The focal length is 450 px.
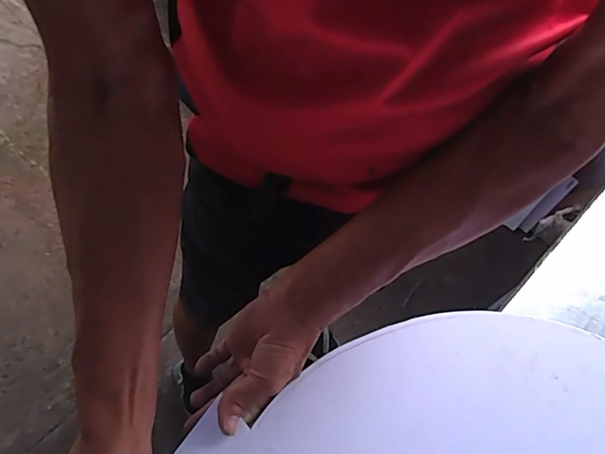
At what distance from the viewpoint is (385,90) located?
274mm

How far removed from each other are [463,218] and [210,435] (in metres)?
0.273

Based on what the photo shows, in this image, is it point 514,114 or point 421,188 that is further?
point 421,188

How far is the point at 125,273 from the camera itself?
290mm

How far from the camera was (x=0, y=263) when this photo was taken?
1272 millimetres

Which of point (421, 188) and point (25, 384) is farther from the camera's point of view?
point (25, 384)

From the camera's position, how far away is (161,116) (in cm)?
29.6

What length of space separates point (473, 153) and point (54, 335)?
1.213m

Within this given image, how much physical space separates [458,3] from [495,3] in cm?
2.7

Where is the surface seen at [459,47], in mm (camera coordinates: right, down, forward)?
(91, -103, 281)

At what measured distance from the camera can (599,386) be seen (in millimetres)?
430

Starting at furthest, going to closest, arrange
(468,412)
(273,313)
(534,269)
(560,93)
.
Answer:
(534,269) → (468,412) → (273,313) → (560,93)

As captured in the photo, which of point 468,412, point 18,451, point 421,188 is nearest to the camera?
point 421,188

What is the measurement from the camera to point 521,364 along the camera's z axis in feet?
1.407

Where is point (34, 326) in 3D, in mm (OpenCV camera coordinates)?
(-729, 273, 1177)

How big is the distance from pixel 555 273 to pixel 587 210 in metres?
0.096

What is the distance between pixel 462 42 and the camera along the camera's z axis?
28.0cm

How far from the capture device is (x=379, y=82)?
10.65 inches

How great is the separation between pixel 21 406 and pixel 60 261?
409 mm

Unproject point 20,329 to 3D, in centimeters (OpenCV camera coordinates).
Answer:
(-76.6, 28.0, 117.2)

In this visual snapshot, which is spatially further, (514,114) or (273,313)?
(273,313)

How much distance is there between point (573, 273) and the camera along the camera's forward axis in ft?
1.600

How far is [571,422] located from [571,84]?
1.001ft
